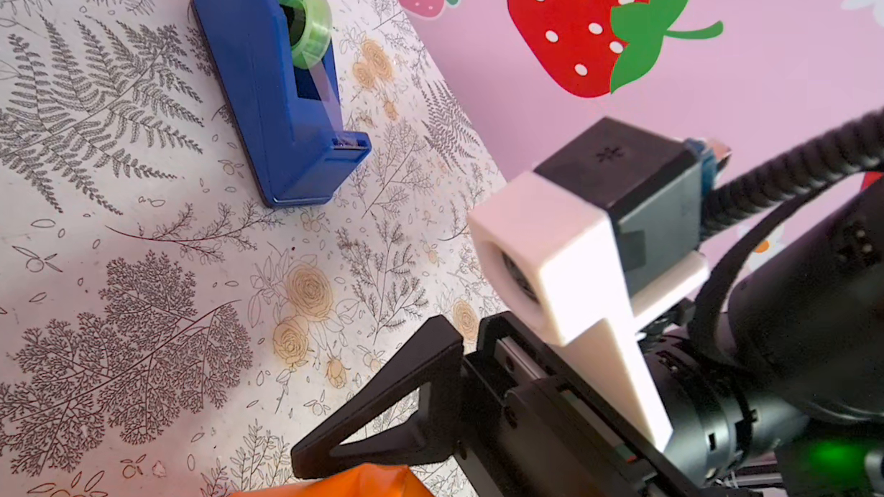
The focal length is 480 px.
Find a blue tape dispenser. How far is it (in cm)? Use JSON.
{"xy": [261, 9], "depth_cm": 30.0}
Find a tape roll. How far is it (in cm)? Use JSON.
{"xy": [310, 24], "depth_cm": 30.7}
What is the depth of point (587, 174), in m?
0.116
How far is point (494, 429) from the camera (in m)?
0.197
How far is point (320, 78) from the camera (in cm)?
31.9
